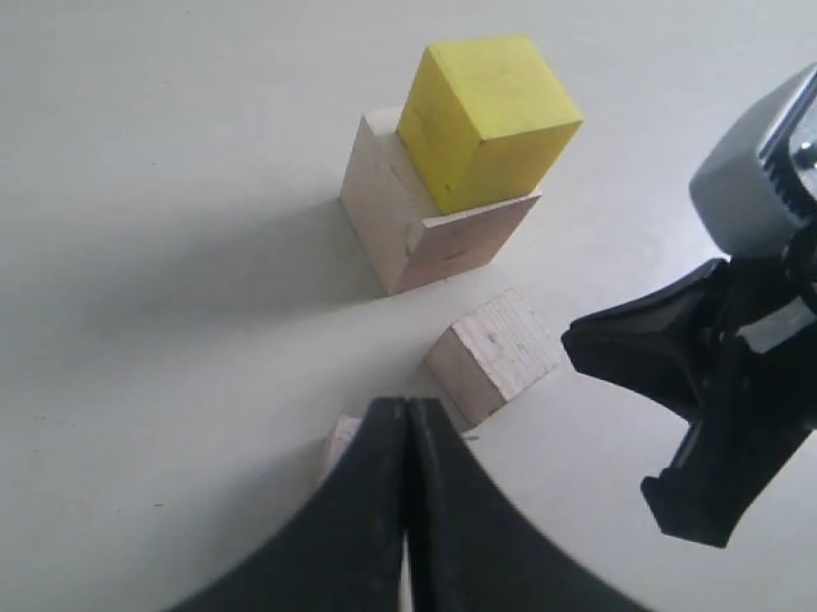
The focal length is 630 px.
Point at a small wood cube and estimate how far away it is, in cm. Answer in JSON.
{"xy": [415, 245], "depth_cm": 34.2}
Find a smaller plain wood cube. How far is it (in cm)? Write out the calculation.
Pixel: (498, 349)
Endpoints: (446, 388), (537, 321)
Apparent span = √((537 − 446)² + (388 − 321)²) = 113 px
True span ≈ 6.6 cm
Distance = focal length × true span ÷ apparent span = 630 × 6.6 ÷ 113 = 36.8 cm
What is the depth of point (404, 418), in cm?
10.5
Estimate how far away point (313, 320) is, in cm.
37.1
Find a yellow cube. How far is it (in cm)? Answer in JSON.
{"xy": [489, 117], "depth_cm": 28.8}
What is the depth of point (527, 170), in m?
0.33
